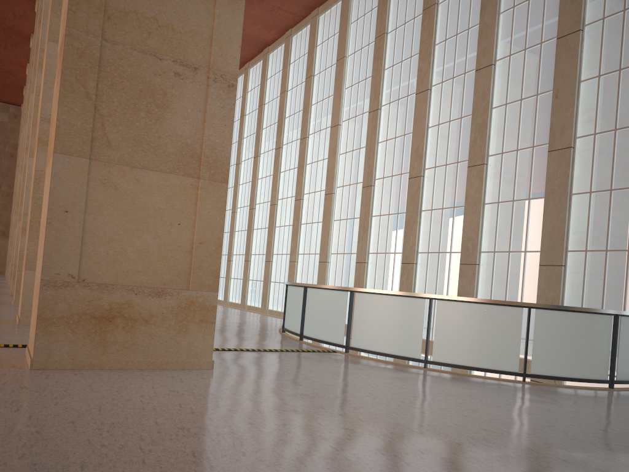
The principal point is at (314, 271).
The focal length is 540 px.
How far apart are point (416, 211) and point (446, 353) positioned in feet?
33.3

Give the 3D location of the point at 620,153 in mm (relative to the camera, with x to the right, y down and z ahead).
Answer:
(8352, -3215, 14856)

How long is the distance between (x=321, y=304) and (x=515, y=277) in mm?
6601

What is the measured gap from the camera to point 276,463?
5.25m

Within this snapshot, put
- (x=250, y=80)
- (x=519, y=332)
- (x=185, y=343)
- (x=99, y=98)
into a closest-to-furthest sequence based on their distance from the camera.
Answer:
(x=99, y=98)
(x=185, y=343)
(x=519, y=332)
(x=250, y=80)

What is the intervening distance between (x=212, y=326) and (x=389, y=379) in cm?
365

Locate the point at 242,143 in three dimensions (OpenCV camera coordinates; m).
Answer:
(-5.13, -9.19, 38.98)

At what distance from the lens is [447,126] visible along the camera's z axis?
20851mm

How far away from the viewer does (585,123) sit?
15848 mm

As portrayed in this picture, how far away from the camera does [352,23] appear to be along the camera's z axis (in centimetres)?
2752

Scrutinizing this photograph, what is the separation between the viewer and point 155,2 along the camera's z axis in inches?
378

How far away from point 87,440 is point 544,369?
9.82 m

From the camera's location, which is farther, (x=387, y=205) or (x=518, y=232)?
(x=387, y=205)

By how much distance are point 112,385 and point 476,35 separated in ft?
59.5

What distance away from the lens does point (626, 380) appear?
40.3ft

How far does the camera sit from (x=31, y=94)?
26100 mm

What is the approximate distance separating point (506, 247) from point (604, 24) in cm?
699

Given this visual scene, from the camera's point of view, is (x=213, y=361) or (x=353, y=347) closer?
(x=213, y=361)

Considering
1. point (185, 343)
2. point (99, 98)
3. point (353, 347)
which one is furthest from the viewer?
point (353, 347)

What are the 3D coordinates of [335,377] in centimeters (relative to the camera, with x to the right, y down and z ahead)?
(41, 205, 1051)

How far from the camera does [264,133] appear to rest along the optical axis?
36.0m

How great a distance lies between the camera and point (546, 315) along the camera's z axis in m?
12.0

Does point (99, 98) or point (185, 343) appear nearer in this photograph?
point (99, 98)
